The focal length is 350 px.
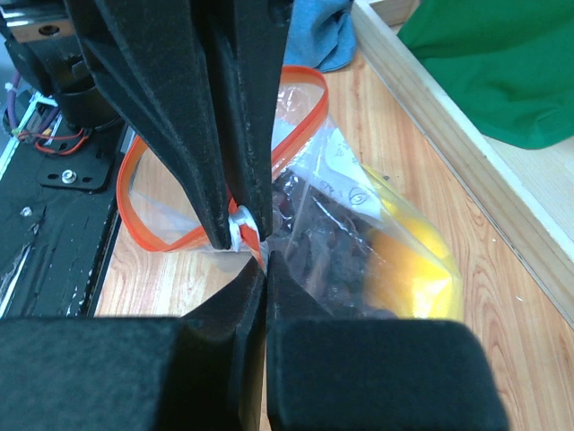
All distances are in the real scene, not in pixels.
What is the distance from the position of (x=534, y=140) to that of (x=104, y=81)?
48.7cm

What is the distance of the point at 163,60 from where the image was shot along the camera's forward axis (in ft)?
0.247

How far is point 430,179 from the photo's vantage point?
403mm

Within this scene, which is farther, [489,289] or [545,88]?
[545,88]

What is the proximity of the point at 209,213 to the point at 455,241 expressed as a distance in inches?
13.07

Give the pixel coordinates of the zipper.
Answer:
[126, 193]

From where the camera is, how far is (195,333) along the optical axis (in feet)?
0.132

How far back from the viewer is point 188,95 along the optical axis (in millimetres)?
84

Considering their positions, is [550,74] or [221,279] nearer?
[221,279]

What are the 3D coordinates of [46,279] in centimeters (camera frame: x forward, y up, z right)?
(31.6, -6.1, -21.8)

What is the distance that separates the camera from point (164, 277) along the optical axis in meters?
0.328

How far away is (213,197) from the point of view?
108mm

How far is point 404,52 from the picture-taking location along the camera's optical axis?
0.419 metres

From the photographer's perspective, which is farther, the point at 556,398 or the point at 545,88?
the point at 545,88

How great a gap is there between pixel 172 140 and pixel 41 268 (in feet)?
0.982

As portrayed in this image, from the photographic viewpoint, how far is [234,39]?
81mm

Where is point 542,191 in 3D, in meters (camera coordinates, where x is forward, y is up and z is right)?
(0.404, 0.025, 0.302)

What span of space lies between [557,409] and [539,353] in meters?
0.046
